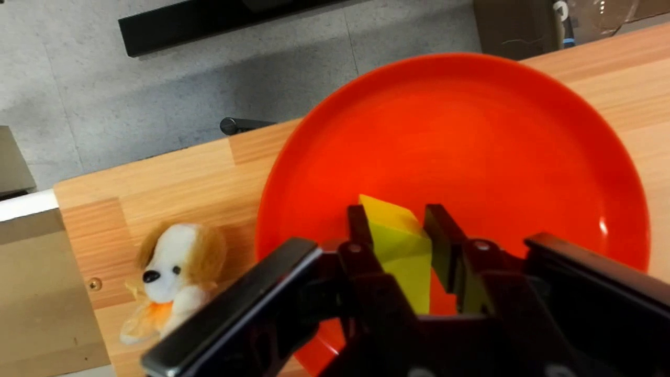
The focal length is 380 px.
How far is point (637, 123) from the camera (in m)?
0.178
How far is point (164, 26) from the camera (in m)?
0.735
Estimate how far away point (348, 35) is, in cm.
75.7
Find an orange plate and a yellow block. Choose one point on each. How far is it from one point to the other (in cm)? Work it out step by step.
Orange plate: at (471, 141), depth ≈ 17.7 cm
Yellow block: at (402, 251), depth ≈ 16.5 cm
Gap across the image ≈ 6.0 cm
Depth gap = 17.7 - 16.5 = 1.2 cm
Straight-line distance = sqrt(gap across the image^2 + depth gap^2) = sqrt(6.0^2 + 1.2^2) = 6.1 cm
